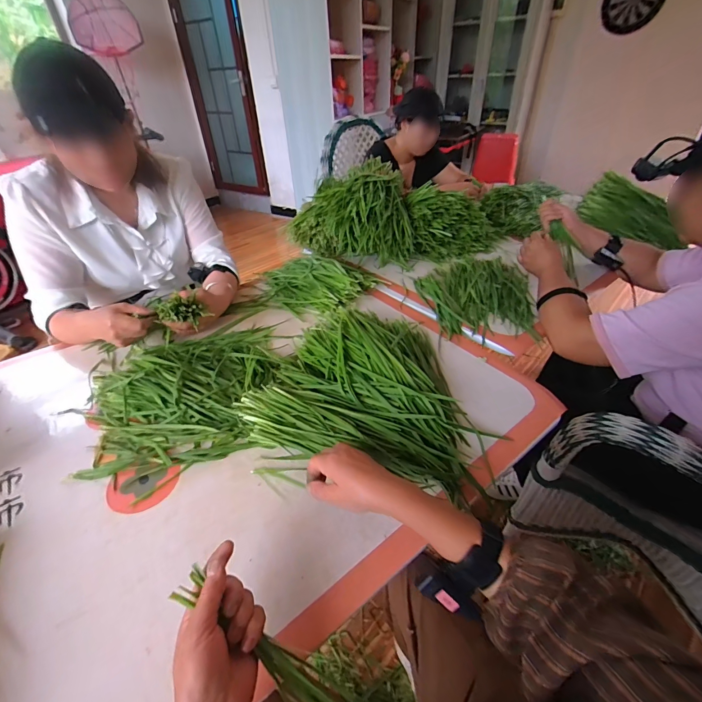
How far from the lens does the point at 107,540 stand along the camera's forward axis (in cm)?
44.2

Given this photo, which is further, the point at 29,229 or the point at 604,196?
the point at 604,196

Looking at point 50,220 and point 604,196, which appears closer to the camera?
point 50,220

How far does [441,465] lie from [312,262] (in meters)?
0.641

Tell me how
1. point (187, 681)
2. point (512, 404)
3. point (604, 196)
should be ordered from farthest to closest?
point (604, 196) > point (512, 404) > point (187, 681)

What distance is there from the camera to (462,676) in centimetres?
47.1

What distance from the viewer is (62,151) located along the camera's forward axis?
667mm

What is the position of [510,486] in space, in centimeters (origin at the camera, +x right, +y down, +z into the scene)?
(53.6, 45.5, 117.8)

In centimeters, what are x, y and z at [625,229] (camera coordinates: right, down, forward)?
(87.6, -39.0, 112.1)

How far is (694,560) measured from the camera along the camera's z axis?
0.733m

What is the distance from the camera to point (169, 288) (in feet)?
2.988

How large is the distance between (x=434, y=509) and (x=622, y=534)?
72.0 centimetres

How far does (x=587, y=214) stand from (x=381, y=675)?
1486mm

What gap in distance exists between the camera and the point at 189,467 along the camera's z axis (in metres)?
0.515

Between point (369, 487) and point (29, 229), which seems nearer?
point (369, 487)

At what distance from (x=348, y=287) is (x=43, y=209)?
2.130 feet

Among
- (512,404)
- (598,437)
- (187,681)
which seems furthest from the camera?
(598,437)

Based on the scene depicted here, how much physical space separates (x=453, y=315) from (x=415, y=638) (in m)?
0.595

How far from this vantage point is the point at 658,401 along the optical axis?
0.744 meters

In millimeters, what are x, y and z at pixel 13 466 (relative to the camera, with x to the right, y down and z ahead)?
(-505, 172, 531)

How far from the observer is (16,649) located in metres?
0.356

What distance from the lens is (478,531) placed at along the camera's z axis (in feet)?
1.206

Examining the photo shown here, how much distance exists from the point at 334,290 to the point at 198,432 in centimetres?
44.1
